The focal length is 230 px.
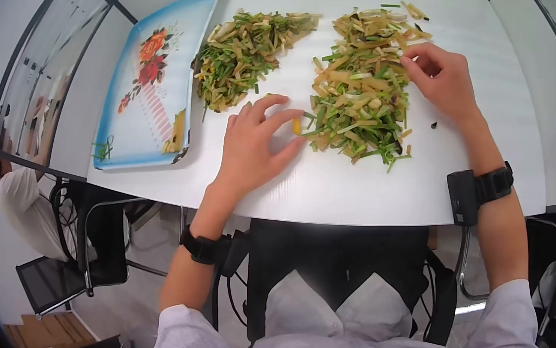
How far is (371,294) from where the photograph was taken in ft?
1.270

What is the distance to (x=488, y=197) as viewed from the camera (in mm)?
190

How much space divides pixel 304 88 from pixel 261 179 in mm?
147

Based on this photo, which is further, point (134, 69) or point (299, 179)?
point (134, 69)

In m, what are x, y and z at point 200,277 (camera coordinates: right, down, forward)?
(-0.109, 0.142, 0.282)

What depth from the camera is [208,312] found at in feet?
1.287

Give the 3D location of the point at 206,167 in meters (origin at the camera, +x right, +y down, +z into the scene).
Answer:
(-0.113, -0.009, 0.349)

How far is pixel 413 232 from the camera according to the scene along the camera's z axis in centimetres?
42.6

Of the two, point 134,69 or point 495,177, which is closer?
point 495,177

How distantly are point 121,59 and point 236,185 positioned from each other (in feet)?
1.765

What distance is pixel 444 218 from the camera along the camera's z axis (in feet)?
0.821

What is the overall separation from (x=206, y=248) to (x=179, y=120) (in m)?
0.223

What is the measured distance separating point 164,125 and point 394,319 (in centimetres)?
59.0

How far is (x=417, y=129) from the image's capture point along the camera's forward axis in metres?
0.269

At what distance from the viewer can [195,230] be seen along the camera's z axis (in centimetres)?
28.2

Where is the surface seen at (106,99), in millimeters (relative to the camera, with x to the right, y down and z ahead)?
(-459, -177, 457)

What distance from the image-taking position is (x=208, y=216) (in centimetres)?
28.4

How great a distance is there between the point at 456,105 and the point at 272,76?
0.271 meters

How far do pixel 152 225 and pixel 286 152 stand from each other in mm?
1358

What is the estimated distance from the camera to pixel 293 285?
43.3 cm
